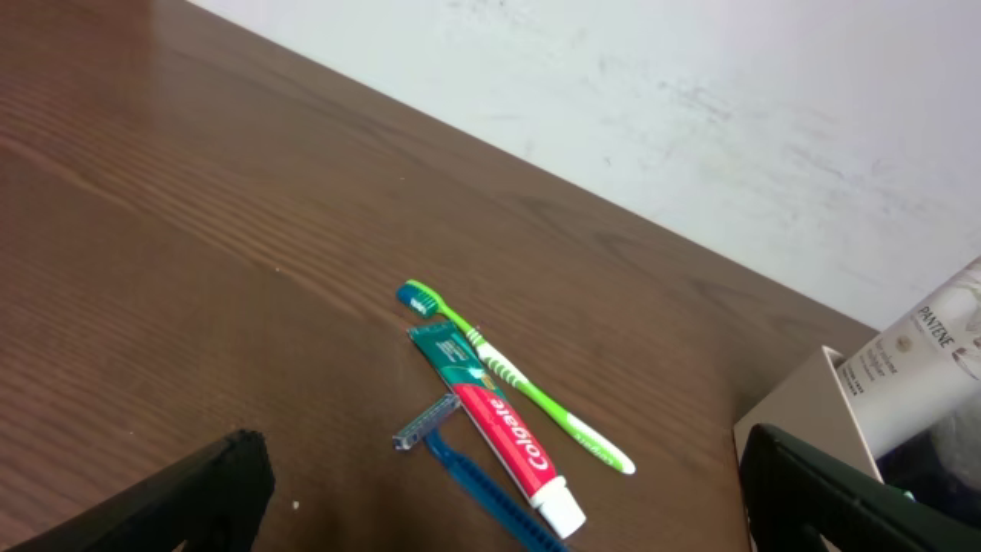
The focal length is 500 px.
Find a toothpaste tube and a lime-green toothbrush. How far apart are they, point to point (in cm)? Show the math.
Toothpaste tube: at (440, 342), depth: about 30.6 cm
Lime-green toothbrush: at (417, 293), depth: about 33.7 cm
Difference across the image: about 3.5 cm
Depth difference = 33.7 - 30.6 = 3.1 cm
Straight-line distance = sqrt(difference across the image^2 + depth difference^2) = sqrt(3.5^2 + 3.1^2) = 4.7 cm
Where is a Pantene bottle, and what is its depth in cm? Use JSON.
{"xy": [911, 374], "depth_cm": 25.2}
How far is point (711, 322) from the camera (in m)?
0.471
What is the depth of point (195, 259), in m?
0.298
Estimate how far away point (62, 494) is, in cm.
18.8
